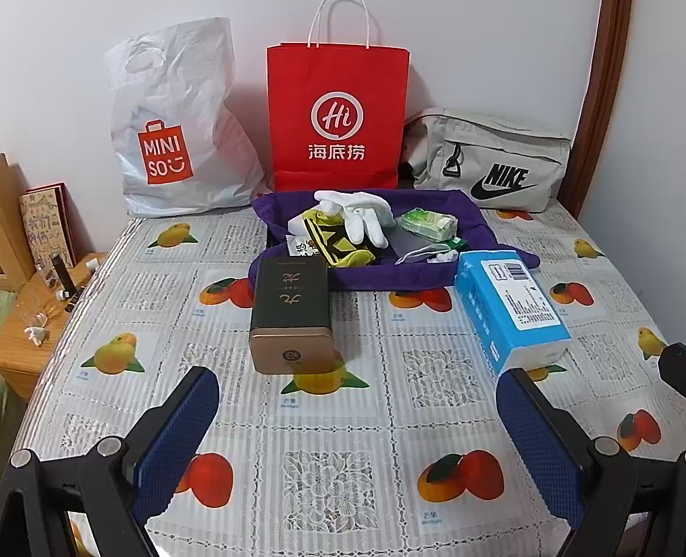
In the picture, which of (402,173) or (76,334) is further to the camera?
(402,173)

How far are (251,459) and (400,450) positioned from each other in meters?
0.137

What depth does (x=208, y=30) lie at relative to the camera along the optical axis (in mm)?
388

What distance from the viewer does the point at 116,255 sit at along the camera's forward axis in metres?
0.496

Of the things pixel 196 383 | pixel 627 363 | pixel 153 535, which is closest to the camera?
pixel 196 383

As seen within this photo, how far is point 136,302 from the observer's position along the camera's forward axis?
42.5 cm

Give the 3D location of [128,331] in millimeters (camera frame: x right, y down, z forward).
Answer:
(-268, 66, 387)

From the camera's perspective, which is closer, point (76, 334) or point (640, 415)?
point (640, 415)

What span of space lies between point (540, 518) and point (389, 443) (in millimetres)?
169

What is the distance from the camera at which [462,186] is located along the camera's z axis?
2.032 feet

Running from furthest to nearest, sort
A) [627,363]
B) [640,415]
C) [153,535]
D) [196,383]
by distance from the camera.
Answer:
[627,363] > [640,415] > [153,535] > [196,383]

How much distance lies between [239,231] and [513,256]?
0.412 m

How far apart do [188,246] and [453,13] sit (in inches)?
25.59

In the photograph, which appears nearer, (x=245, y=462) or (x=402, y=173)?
(x=245, y=462)

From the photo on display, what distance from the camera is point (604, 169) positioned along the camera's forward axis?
2.206 feet

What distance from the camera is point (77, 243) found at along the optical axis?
2.536ft

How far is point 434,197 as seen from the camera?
0.611 m

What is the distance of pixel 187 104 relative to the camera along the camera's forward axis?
441 mm

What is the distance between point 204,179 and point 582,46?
857mm

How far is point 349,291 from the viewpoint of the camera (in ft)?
1.515

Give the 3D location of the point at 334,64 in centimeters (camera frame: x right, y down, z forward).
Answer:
(-1.7, -33.5, 49.2)

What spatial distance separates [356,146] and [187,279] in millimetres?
351

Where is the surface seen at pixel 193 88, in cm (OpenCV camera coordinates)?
(-21.9, -27.2, 43.3)
